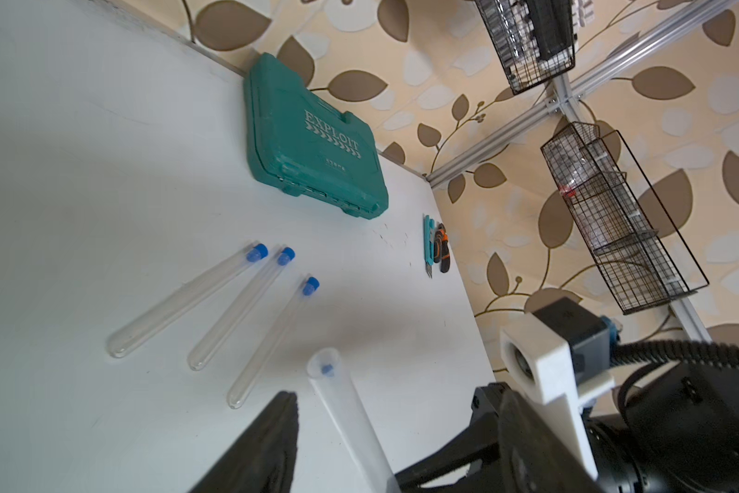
> If I put my fingers on the left side of the blue stopper seen at <257, 253>, from the camera's view, are they between the blue stopper seen at <257, 253> and the tube seen at <139, 331>?
yes
> Which direction, left or right, do you sweep the blue stopper seen at <257, 253> to get it farther from the gripper, as the camera sees it?
left
> If y counts upward from the bottom of the image, does max(y of the blue stopper seen at <257, 253>, y of the tube seen at <139, 331>) equal the y of the blue stopper seen at <257, 253>?
yes
> If this photo were flipped top-to-bottom, on which side of centre would the tube seen at <139, 331> be: left or right?
left
